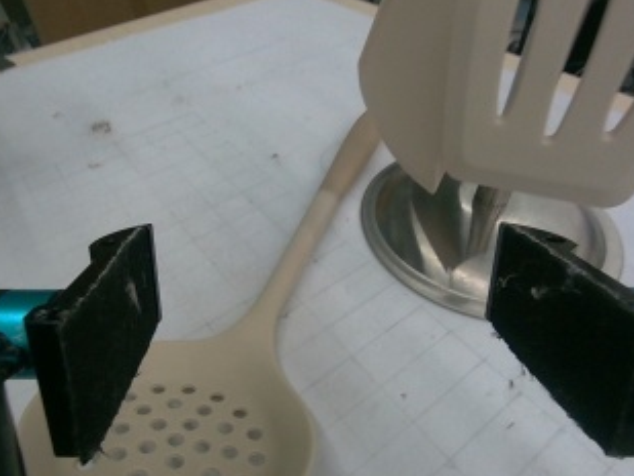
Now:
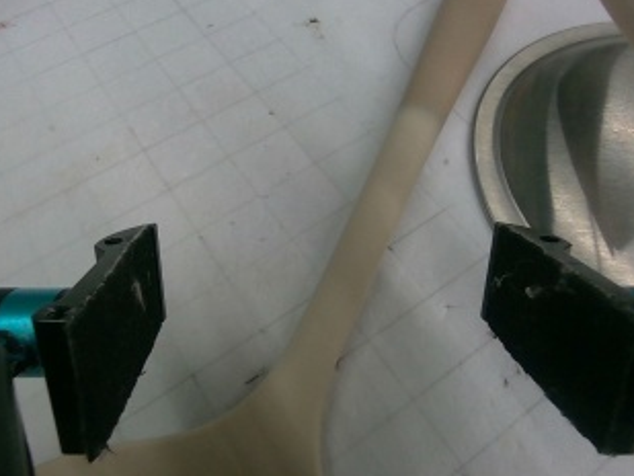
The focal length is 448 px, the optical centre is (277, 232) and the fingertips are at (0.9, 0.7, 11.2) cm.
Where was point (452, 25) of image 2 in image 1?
[345, 152]
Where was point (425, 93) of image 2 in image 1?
[331, 183]
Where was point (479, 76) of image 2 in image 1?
[367, 178]
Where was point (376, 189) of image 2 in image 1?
[302, 230]
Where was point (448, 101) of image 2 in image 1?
[344, 187]
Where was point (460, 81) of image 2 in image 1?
[352, 177]
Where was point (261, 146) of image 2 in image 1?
[245, 218]
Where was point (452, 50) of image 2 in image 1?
[345, 163]
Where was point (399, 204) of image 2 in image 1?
[313, 237]
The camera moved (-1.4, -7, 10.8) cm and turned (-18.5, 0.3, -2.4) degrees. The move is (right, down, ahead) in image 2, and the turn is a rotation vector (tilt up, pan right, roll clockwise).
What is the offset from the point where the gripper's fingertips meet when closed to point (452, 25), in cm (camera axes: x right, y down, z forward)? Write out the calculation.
Match in image 1: (345, 152)
Lens distortion: small
Corrected for the turn = (345, 152) rotated by (18.5, -0.3, 2.4) degrees = (358, -9)
Shift in x = 358 - 452 = -94 px
Pixels from centre = 358 - 277 = 81 px
Depth = (focal length × move right - pixels from centre × move ahead) / shift = (448 × (-1.4) - 81 × 10.8) / (-94) = (-627.2 - 874.8) / (-94) = -1502 / (-94) = 16.0 cm
Right of the camera = (x - centre x) × depth / focal length = (452 - 277) × 16.0 / 448 = 6.2 cm
Down from the camera = (y - centre y) × depth / focal length = (25 - 232) × 16.0 / 448 = -7.4 cm
Offset = (right, down, depth) - fingertips = (6.2, -7.4, 16.0) - (0.9, 0.7, 11.2) = (5.3, -8.1, 4.8) cm
Would the fingertips close on that exact spot? no
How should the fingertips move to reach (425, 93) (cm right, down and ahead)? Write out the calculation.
Match in image 1: (331, 183)
Lens distortion: small
Corrected for the turn = (331, 183) rotated by (18.5, -0.3, 2.4) degrees = (339, 28)
Shift in x = 339 - 425 = -86 px
Pixels from centre = 339 - 277 = 62 px
Depth = (focal length × move right - pixels from centre × move ahead) / shift = (448 × (-1.4) - 62 × 10.8) / (-86) = (-627.2 - 669.6) / (-86) = -1296.8 / (-86) = 15.1 cm
Right of the camera = (x - centre x) × depth / focal length = (425 - 277) × 15.1 / 448 = 5.0 cm
Down from the camera = (y - centre y) × depth / focal length = (93 - 232) × 15.1 / 448 = -4.7 cm
Offset = (right, down, depth) - fingertips = (5.0, -4.7, 15.1) - (0.9, 0.7, 11.2) = (4.1, -5.4, 3.9) cm
Would the fingertips close on that exact spot? no
